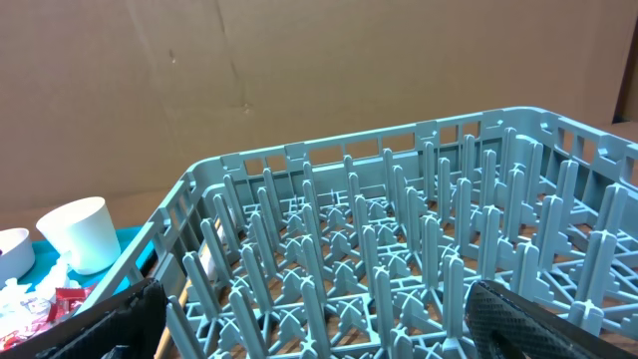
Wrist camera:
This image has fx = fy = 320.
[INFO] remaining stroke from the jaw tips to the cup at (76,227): 25 centimetres
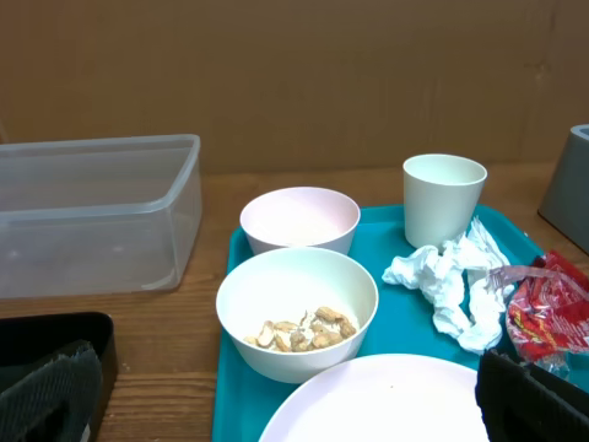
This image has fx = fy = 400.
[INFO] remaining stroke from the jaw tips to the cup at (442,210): 26 centimetres
